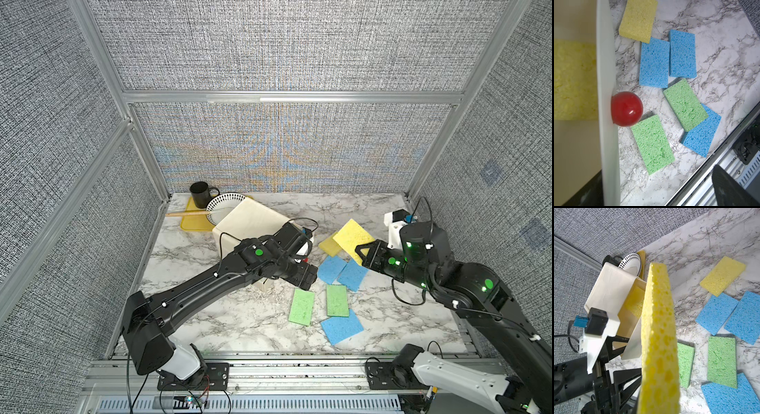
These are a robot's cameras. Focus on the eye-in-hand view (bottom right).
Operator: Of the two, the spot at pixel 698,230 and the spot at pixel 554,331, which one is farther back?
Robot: the spot at pixel 554,331
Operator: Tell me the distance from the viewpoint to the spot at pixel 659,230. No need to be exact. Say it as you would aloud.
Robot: fifty-nine centimetres
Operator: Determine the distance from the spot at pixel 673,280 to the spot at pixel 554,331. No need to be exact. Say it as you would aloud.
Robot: sixty-nine centimetres
